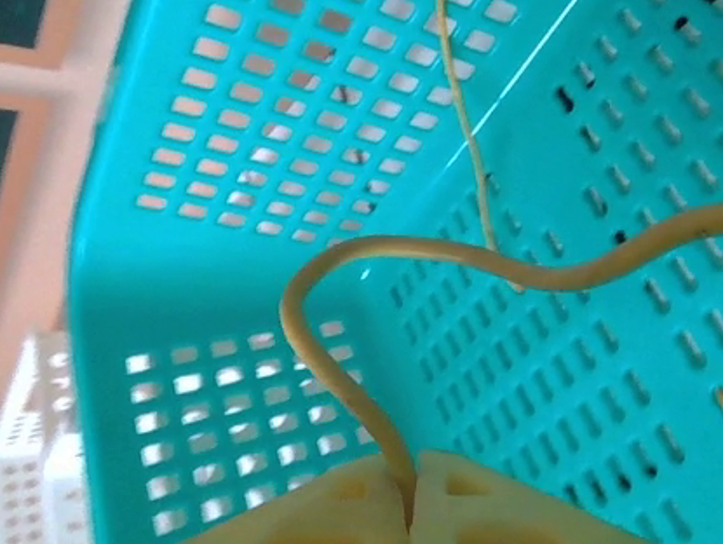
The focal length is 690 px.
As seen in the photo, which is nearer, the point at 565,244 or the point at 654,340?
the point at 654,340

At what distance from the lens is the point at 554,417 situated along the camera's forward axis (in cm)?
19.4

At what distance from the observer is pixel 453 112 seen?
21.4cm

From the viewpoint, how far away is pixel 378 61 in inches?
7.72

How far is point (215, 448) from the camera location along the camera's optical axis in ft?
0.750

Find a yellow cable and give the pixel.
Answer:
(535, 279)

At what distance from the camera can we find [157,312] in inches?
9.68

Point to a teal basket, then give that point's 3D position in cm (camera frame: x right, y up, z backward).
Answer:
[276, 74], at (-2.4, 5.7, -19.5)

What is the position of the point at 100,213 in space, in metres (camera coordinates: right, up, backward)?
(-0.085, 0.019, -0.228)

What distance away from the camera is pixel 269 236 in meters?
0.249

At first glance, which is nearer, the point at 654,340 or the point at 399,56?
the point at 654,340

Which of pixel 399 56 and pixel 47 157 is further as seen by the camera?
pixel 47 157

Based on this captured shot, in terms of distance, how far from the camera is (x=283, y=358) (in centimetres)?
25.4

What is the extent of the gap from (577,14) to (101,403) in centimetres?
18.7

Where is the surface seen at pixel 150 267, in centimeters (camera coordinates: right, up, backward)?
(-7.3, 0.2, -24.4)

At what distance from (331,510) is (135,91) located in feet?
0.500

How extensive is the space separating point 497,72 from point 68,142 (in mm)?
231

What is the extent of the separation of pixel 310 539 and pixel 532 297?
0.466 ft

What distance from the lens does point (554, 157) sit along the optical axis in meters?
0.195
